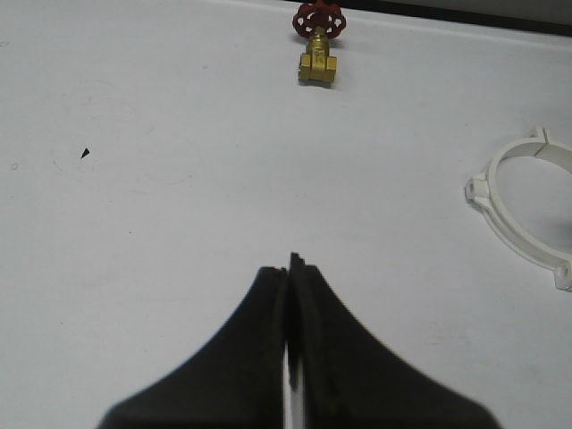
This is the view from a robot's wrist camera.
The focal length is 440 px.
From the camera, how far is the spot at column 260, row 262? I need it in m. Return JSON.

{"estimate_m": 0.328}

Find the distance between the spot at column 33, row 236 and the camera. I need it in m. Return JSON.

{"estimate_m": 0.318}

I need to know: is the spot at column 279, row 306 nearer the camera than the spot at column 549, row 93 is? Return JSON.

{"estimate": true}

Need the camera-distance difference: the spot at column 13, row 304 minus the spot at column 315, row 313. I need it in m. Return JSON.

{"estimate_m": 0.201}

How far away from the viewer does the spot at column 299, row 351 sit? I need it in m. Return JSON.

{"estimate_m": 0.092}

Let me check the distance from the spot at column 299, row 351 to the spot at column 279, row 306. I need it in m. Return JSON.

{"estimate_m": 0.011}

